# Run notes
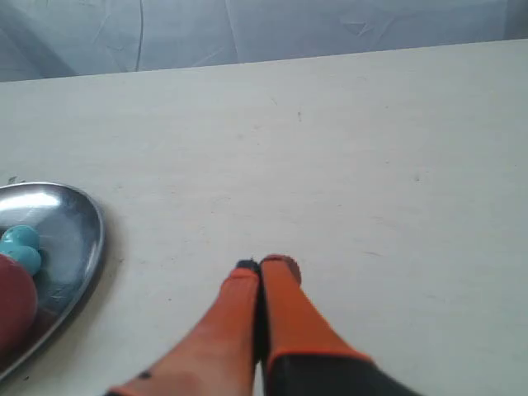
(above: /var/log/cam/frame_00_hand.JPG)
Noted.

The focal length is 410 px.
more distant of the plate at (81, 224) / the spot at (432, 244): The plate at (81, 224)
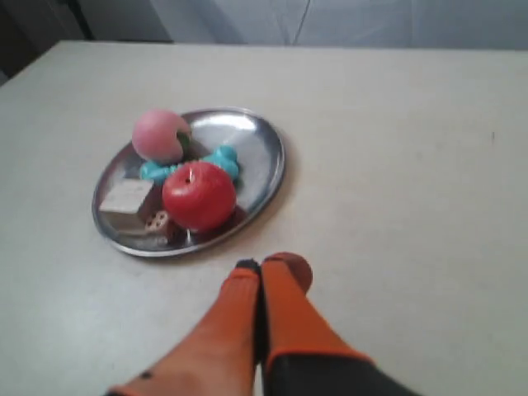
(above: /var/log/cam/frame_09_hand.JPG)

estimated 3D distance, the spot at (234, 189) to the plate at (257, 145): 11 centimetres
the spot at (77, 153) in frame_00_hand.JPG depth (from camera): 53 centimetres
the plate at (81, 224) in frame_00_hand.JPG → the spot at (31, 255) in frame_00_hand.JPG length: 6 centimetres
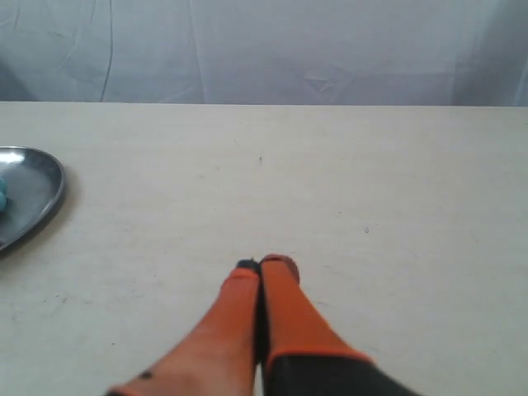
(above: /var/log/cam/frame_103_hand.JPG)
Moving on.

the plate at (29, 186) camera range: 50 centimetres
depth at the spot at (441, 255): 38 centimetres
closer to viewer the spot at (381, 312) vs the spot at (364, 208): The spot at (381, 312)
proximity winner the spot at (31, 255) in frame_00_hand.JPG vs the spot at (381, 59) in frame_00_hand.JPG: The spot at (31, 255) in frame_00_hand.JPG
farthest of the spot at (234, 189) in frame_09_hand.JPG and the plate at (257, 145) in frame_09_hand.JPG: The plate at (257, 145) in frame_09_hand.JPG
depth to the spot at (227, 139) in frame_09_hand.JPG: 58 centimetres
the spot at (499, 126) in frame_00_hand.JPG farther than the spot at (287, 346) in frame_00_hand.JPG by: 36 centimetres
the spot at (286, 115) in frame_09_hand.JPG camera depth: 60 centimetres
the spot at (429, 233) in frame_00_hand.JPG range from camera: 34 centimetres
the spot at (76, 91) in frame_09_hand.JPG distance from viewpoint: 81 centimetres
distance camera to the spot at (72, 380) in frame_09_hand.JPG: 39 centimetres
